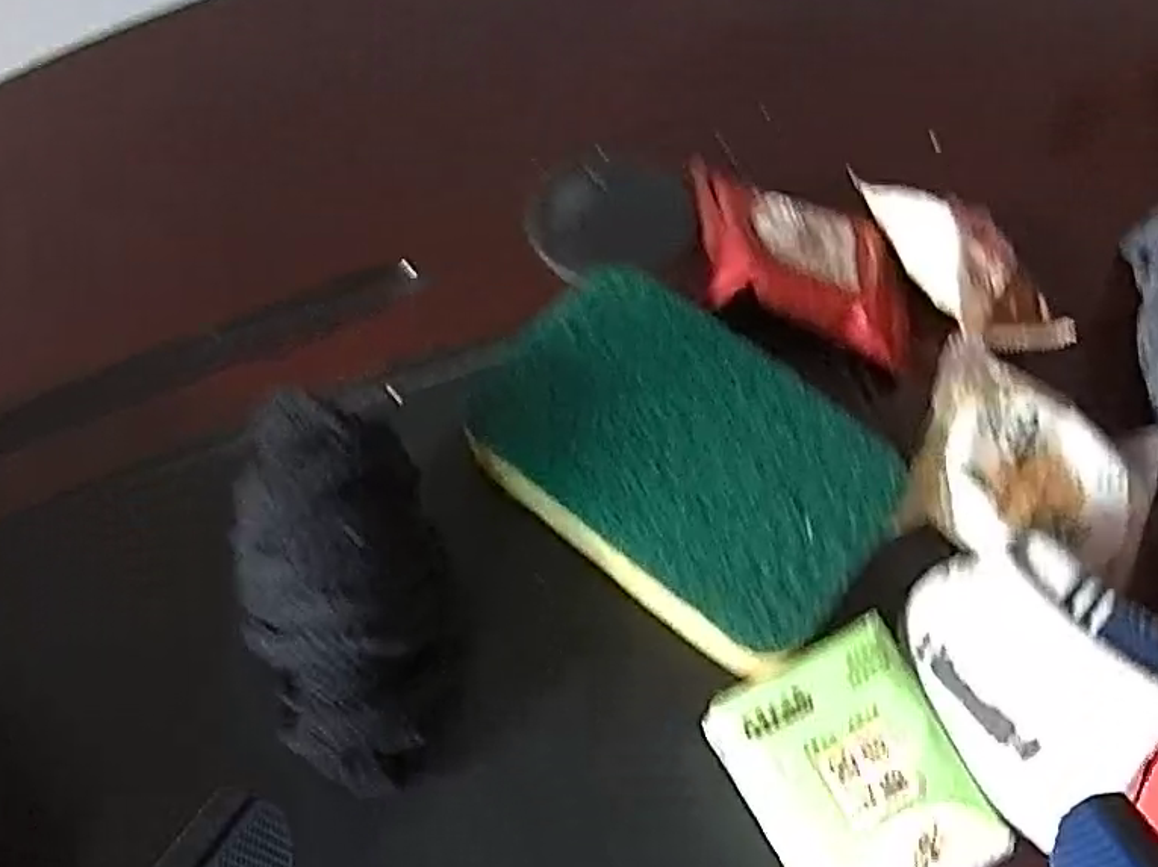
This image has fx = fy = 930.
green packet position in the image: (854, 775)
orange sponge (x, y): not in the image
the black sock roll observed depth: 0.201 m
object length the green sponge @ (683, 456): 0.115 m
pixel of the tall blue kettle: no tall blue kettle visible
